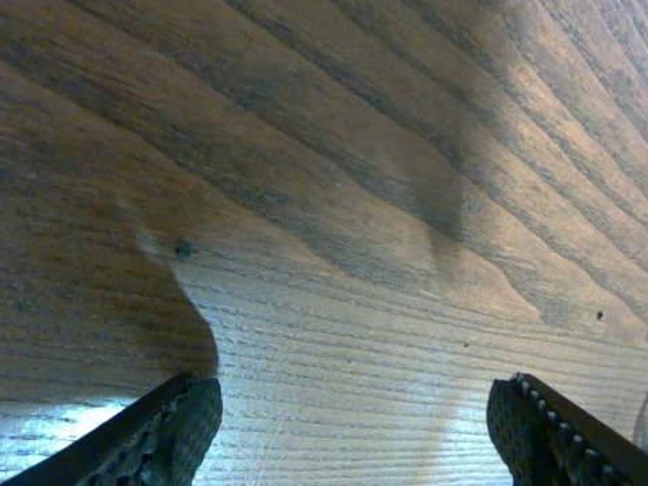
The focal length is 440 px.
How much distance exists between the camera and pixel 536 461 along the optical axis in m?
0.08

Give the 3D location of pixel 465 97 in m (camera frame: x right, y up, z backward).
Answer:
(0.034, 0.035, -0.104)

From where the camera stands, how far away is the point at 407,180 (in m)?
0.10

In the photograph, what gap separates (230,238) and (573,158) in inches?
4.06

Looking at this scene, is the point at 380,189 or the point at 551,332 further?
the point at 551,332

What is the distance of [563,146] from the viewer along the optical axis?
12.3 centimetres

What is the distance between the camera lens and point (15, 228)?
77 mm

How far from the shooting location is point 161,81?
77 millimetres

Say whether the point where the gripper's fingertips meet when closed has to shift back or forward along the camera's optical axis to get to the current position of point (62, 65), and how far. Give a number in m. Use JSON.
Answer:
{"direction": "back", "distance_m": 0.024}

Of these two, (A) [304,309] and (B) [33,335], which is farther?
(A) [304,309]

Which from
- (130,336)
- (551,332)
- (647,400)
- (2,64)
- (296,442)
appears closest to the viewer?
(2,64)

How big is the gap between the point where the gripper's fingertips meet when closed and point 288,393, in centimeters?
2.3

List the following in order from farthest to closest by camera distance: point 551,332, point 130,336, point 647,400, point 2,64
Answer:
point 647,400
point 551,332
point 130,336
point 2,64

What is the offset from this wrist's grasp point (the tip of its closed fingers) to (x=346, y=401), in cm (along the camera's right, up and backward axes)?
(0.0, -1.1, -2.7)

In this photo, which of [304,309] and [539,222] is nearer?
[304,309]

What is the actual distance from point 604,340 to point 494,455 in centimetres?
6.5

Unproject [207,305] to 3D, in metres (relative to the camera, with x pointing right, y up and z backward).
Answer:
(-0.025, -0.013, -0.095)

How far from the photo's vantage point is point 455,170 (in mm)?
110

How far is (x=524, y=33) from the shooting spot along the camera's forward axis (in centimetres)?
10.4

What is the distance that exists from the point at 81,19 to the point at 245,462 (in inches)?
4.06

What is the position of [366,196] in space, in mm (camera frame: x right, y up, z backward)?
(10, 11, -102)

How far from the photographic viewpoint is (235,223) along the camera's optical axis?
9.2cm

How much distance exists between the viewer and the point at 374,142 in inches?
3.86

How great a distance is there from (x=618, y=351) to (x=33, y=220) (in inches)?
8.30

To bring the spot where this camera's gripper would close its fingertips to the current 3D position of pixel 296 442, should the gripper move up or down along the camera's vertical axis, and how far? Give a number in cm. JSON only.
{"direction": "down", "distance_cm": 2.0}

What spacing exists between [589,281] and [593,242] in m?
0.02

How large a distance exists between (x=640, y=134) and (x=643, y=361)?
4.60 inches
